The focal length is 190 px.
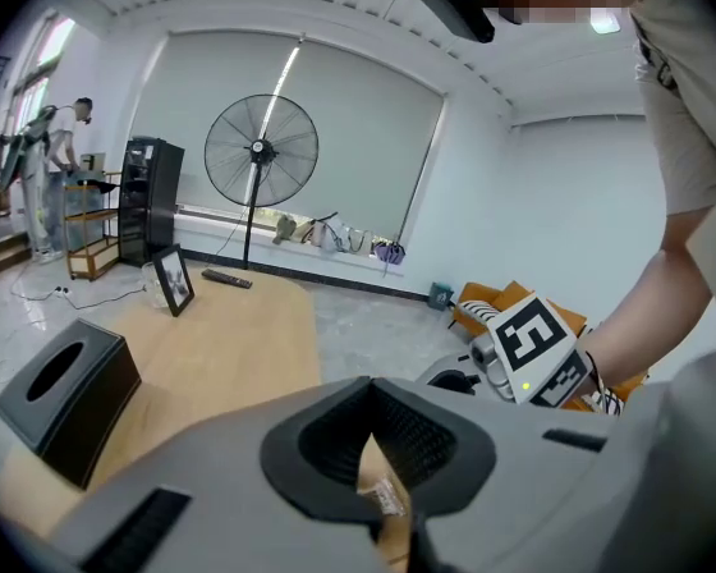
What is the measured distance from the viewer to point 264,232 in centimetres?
183.2

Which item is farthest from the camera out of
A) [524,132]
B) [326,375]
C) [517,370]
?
[524,132]

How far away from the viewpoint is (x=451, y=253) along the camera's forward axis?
2.23m

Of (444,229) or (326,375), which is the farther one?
(444,229)

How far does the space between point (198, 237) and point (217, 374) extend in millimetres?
1939

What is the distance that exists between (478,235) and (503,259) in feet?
1.52

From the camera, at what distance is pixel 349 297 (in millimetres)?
1986

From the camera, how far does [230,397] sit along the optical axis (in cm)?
26.7

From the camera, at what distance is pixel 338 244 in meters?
1.85

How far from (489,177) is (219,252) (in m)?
3.23

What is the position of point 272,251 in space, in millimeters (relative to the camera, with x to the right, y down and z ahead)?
(-840, -343, 1810)

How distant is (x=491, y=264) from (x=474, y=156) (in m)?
1.36

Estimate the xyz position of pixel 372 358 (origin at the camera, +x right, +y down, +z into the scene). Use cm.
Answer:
(9.6, 49.3, 126.2)

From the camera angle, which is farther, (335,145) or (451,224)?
(451,224)

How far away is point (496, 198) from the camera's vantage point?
2.02 m

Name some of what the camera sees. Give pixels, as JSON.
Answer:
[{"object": "packet", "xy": [389, 502]}]

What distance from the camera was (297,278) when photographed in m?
1.97

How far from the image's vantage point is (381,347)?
1400mm
